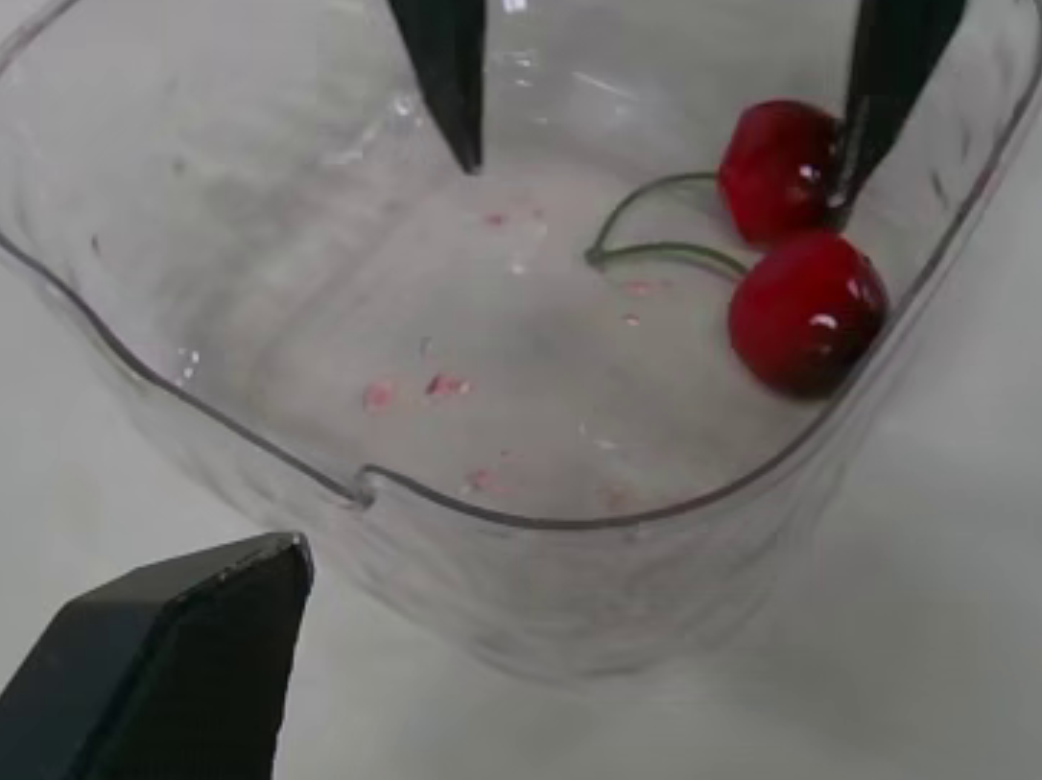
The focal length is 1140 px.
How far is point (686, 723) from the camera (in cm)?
20.3
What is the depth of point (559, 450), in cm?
23.1
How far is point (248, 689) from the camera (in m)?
0.083
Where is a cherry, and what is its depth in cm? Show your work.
Pixel: (807, 312)
Edges: (751, 371), (865, 257)
Size in pixels = sqrt((865 - 751)^2 + (371 - 257)^2) = 161 px
Actual size: about 3.1 cm
Depth = focal length * actual size / size in pixels = 1140 * 3.1 / 161 = 22.0 cm
